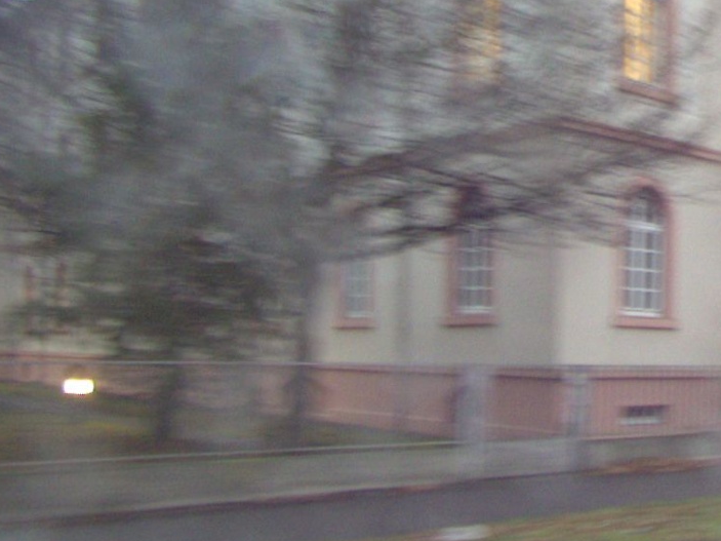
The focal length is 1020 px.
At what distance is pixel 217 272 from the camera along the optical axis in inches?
613

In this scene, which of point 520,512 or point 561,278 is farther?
point 561,278

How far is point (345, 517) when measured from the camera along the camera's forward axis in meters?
8.66

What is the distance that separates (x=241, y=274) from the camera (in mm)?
16575

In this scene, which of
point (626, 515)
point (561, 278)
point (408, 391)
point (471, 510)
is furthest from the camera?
point (408, 391)

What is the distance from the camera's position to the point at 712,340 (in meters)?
17.2

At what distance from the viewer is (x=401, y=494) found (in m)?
9.71

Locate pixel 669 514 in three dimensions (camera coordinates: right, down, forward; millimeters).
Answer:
(2621, 2012, 8341)

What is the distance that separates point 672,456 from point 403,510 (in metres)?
4.26

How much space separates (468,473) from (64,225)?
283 inches

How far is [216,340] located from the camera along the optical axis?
15566 millimetres

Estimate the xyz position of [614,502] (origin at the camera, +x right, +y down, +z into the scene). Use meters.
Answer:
(2.33, 2.06, 9.10)

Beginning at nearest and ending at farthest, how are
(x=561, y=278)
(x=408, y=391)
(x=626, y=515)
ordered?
(x=626, y=515) → (x=561, y=278) → (x=408, y=391)

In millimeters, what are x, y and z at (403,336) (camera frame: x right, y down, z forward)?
(803, 1164, 19033)

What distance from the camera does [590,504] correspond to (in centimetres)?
877

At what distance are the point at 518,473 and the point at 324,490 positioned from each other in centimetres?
228

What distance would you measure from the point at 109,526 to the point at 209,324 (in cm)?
585

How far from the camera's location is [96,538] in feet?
26.2

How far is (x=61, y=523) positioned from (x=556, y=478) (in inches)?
186

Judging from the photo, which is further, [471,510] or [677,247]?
[677,247]

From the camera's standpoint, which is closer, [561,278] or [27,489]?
[27,489]

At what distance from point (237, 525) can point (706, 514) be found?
12.6ft

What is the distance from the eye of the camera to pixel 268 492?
9.55 m
